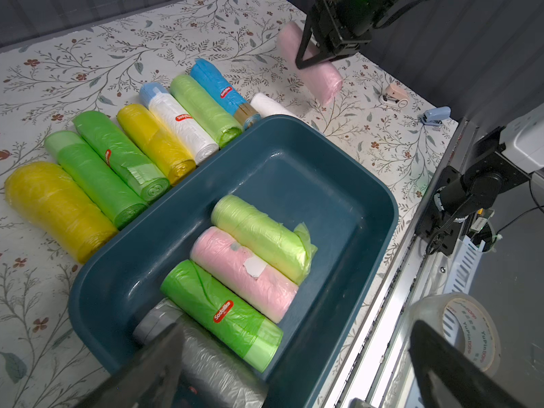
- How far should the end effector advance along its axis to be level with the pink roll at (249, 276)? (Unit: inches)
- 5.3 inches ahead.
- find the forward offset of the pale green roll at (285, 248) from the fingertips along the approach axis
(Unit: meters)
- The pale green roll at (285, 248) is 0.167 meters ahead.
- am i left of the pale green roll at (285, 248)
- nope
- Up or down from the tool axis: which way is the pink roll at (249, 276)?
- In the gripper's own frame, pointing straight at the pink roll at (249, 276) requires the gripper to move down.
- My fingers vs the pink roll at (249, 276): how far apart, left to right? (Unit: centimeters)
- About 5.2 centimeters left, I think.
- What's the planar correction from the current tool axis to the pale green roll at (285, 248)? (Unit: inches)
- To line the gripper up with the pale green roll at (285, 248) in its own frame, it should move 0.5 inches left and 3.4 inches down.
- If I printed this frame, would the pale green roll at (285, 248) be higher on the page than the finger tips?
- Yep.
